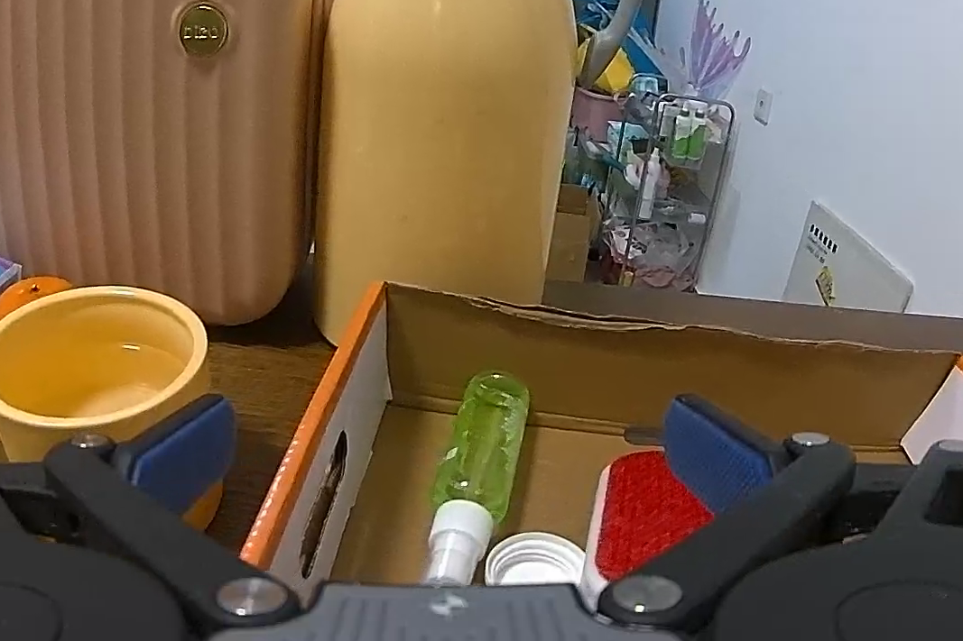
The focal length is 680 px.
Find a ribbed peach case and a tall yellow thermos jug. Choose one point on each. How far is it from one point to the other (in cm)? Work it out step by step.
Ribbed peach case: pixel (85, 103), depth ≈ 30.9 cm
Tall yellow thermos jug: pixel (449, 83), depth ≈ 31.7 cm
Offset in the image plane ≈ 18.9 cm
Depth offset = 31.7 − 30.9 = 0.8 cm
Straight-line distance = √(offset in the image plane² + depth offset²) = √(18.9² + 0.8²) = 18.9 cm
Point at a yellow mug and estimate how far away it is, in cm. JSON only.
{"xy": [92, 381], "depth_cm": 26.3}
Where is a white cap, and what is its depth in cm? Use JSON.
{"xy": [534, 557], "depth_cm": 23.0}
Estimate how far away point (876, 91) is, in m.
1.134
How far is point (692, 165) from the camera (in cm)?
186.8
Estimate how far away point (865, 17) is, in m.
1.163
